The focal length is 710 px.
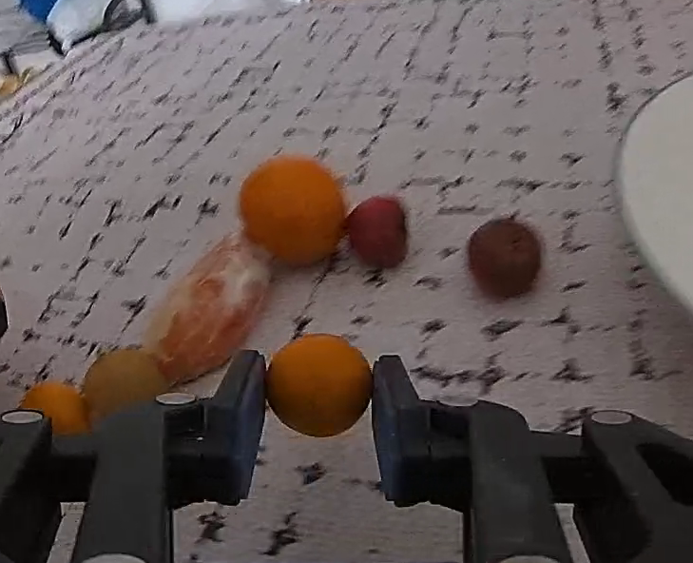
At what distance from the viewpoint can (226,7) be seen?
163.9 centimetres

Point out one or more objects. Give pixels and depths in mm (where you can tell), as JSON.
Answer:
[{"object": "smaller orange", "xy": [317, 383], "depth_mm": 127}, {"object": "small orange", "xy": [54, 408]}, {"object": "dark red fruit", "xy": [505, 259], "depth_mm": 222}]

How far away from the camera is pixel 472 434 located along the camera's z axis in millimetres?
93

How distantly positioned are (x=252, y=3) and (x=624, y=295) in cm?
163.5

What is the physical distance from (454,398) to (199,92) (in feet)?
0.95

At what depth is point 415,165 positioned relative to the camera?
300 mm

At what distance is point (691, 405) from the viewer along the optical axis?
0.18m

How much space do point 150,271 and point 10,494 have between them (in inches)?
8.44

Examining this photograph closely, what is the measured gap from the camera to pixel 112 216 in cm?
31.4

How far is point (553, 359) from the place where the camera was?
0.20m

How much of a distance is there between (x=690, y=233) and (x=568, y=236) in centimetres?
5.0

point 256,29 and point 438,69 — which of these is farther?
point 256,29

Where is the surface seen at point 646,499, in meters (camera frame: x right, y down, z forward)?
(0.032, 0.024, 0.070)

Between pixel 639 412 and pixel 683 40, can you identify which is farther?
pixel 683 40

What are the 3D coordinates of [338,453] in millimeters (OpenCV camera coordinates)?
(-2, 48, 193)

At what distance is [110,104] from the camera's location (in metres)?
0.44

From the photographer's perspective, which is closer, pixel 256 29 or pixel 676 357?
pixel 676 357

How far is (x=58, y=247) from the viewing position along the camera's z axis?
1.000 ft
